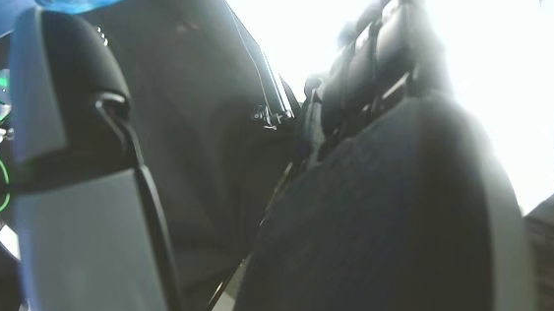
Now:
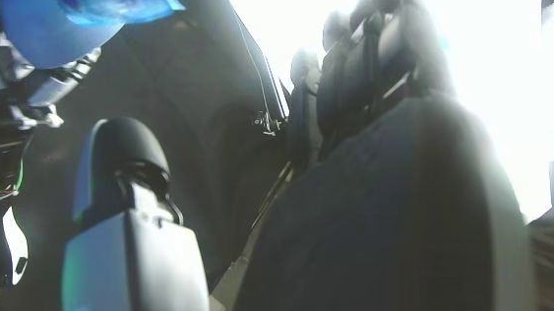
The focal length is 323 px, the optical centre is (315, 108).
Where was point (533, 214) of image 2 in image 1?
[541, 195]
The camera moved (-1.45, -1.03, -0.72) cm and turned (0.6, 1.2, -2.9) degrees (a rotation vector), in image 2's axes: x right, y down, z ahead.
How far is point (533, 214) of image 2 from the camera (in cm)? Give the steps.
In image 1: (541, 195)
Lens distortion: small
Without the rotation = (541, 195) rotated by (-0.6, -1.2, 2.9) degrees = (527, 208)
Disparity in x = 527 - 533 = -6 px, too small to triangulate
Depth by eye ≈ 48.8 cm
